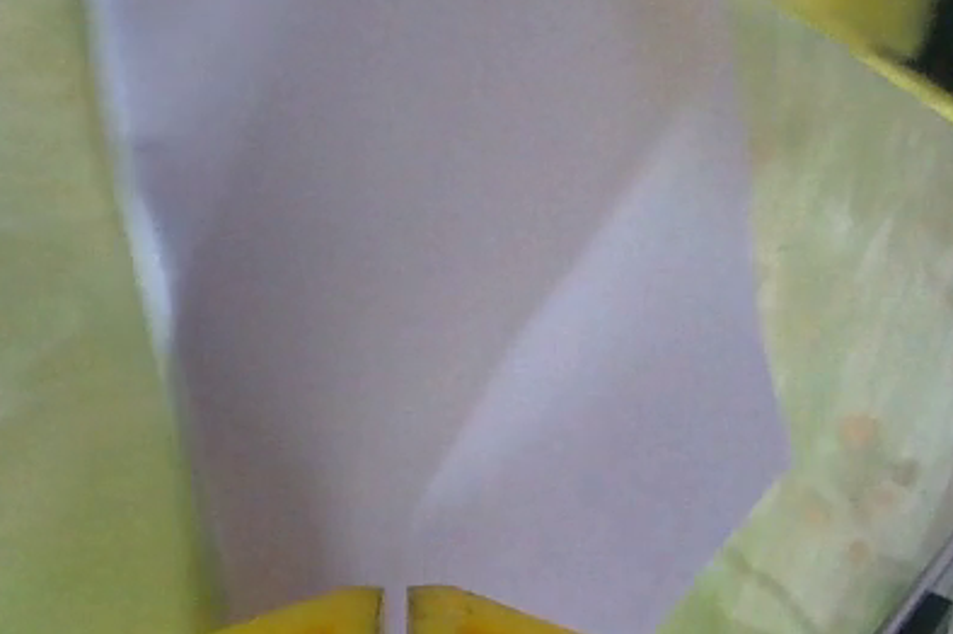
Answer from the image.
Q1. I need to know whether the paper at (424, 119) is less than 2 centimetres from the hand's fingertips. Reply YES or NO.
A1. NO.

